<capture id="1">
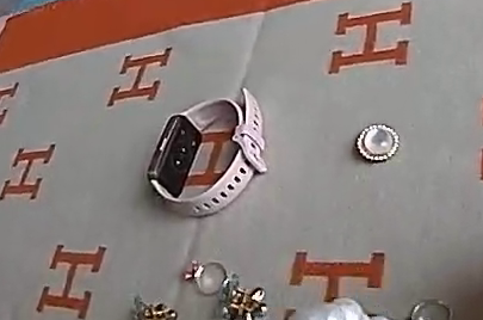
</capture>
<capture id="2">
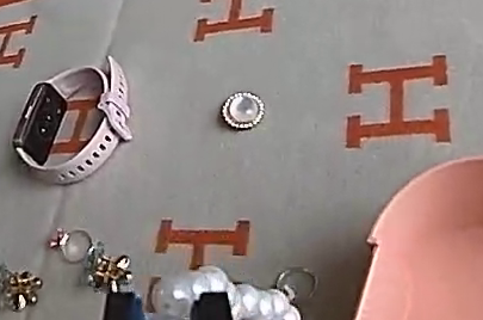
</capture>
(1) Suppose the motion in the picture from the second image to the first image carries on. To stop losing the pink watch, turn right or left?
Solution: right
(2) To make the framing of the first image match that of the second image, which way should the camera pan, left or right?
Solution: right
